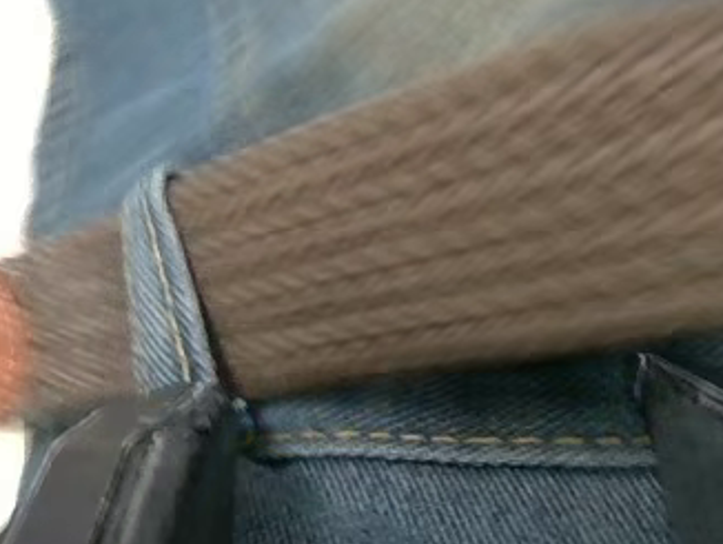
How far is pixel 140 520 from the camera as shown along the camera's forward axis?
0.214 ft

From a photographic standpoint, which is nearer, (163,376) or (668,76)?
(668,76)

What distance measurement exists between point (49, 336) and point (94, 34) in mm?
177

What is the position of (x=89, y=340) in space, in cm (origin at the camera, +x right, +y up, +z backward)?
(-3.9, -1.0, -12.4)

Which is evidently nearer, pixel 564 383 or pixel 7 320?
pixel 564 383

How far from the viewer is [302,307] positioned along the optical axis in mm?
104

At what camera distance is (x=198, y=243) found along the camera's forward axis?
11.3 centimetres

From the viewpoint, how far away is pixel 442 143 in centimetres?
9.6

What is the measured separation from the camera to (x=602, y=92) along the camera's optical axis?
0.086 metres

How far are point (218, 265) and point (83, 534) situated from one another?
0.052 meters

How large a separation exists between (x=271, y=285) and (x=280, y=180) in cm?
1.3

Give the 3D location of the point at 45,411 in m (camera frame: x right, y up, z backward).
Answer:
(-0.048, -0.021, -0.132)

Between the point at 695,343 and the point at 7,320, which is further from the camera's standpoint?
the point at 7,320

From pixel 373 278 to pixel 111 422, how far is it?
0.036 metres

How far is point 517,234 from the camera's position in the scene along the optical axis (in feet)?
0.303

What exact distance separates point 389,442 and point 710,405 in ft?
0.125

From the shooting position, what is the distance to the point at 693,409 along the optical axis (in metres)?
0.081

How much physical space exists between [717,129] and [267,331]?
0.180 feet

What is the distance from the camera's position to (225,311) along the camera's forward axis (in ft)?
0.357

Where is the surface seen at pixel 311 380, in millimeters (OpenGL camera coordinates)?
(-6, -13, -104)

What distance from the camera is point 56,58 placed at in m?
0.288
